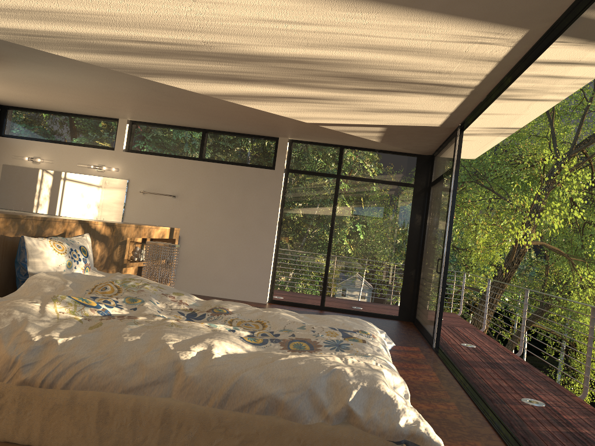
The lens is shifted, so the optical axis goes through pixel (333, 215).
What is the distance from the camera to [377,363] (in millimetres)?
2059

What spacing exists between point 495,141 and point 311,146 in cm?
265

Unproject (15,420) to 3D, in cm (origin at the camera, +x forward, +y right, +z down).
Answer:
(166, -102, 66)

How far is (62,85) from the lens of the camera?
473cm

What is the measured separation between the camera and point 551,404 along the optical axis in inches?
155

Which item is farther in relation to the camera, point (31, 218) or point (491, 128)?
point (491, 128)

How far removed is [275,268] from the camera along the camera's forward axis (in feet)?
25.2

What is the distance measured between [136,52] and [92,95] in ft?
7.59

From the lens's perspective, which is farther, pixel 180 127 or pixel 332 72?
pixel 180 127

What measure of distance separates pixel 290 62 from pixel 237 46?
0.44m

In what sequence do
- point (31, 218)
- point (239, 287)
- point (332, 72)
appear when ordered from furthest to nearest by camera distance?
point (239, 287) > point (332, 72) > point (31, 218)

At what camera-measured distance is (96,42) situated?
3112 mm

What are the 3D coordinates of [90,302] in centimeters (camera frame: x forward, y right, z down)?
(227, -107, 38)

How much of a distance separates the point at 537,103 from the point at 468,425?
10.3 feet

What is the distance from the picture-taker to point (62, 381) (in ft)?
5.48

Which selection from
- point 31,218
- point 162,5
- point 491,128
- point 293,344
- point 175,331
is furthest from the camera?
point 491,128

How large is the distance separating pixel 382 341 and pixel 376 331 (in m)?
0.16

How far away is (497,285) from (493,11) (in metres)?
8.40

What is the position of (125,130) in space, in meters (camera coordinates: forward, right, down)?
(7.76, -3.14, -1.28)

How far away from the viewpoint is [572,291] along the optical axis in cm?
1113

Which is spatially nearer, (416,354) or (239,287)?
(416,354)

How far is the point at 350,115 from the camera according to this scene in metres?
5.10

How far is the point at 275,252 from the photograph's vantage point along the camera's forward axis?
768 cm
